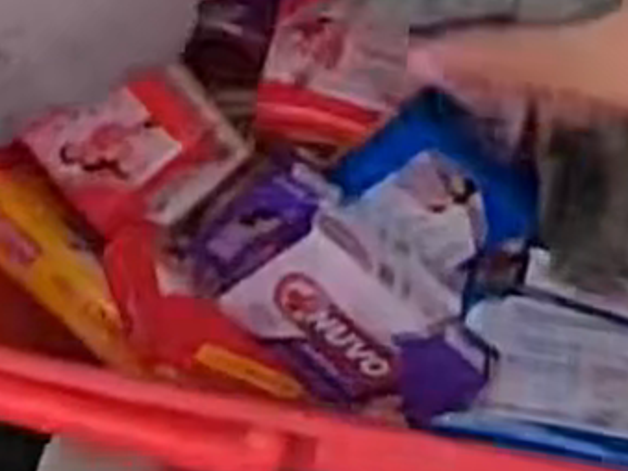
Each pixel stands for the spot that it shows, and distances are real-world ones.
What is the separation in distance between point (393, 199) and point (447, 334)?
4.9 cm

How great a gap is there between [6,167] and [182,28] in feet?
0.628

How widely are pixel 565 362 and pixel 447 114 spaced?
99 mm

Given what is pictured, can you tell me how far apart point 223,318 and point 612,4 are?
0.178 m

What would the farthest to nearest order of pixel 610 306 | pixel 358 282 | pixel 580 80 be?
pixel 610 306 → pixel 358 282 → pixel 580 80

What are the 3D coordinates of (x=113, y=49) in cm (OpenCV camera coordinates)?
(-4.5, -4.2, 32.9)

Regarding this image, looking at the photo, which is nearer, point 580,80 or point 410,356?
point 580,80

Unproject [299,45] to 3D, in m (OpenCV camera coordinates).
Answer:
(-0.005, -0.066, 0.510)

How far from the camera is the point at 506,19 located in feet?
1.208

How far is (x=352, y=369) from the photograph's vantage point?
0.480 m

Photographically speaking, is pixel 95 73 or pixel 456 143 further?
pixel 456 143

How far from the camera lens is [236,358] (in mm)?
483

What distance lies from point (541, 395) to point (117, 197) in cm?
16.3

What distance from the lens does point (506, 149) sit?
1.628ft

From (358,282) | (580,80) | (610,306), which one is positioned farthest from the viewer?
(610,306)

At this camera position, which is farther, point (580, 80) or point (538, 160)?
point (538, 160)

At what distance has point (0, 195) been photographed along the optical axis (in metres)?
0.508

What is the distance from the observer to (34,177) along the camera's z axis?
510 mm

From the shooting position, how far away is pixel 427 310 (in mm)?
482

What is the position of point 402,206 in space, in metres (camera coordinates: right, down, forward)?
(0.030, -0.010, 0.494)

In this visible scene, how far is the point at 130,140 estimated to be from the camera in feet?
1.651

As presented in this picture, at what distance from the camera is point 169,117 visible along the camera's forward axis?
51.3 cm
